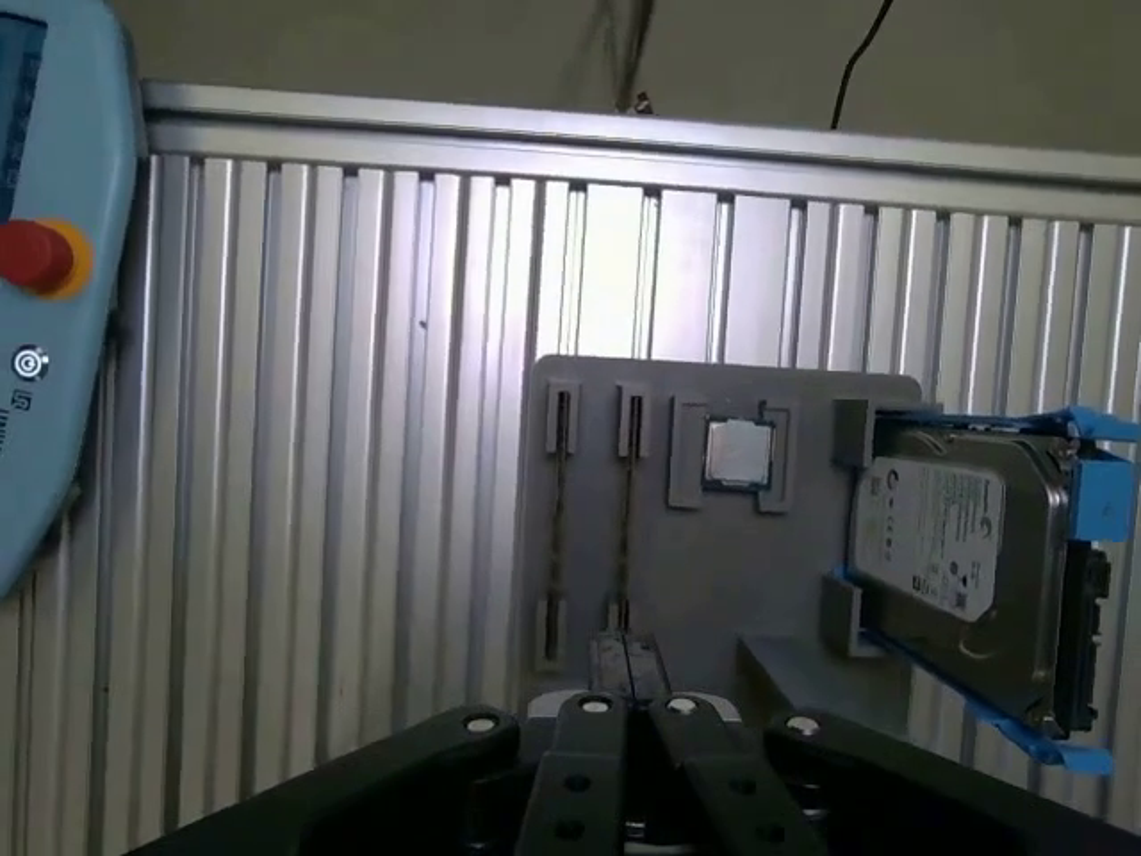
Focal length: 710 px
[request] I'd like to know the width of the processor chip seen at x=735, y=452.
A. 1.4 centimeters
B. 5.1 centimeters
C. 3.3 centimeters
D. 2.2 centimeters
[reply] C
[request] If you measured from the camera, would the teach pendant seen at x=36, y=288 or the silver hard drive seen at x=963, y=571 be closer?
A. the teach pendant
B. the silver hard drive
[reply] B
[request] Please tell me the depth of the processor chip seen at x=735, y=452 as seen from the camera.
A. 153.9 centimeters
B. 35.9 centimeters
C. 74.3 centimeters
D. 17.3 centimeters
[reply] B
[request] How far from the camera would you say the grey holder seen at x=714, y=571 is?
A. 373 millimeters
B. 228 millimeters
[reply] A
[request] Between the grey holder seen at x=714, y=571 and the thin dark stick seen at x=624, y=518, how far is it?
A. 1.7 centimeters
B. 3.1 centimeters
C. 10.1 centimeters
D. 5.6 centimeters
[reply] D
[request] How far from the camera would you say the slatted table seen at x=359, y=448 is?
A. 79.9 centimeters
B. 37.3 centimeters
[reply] B
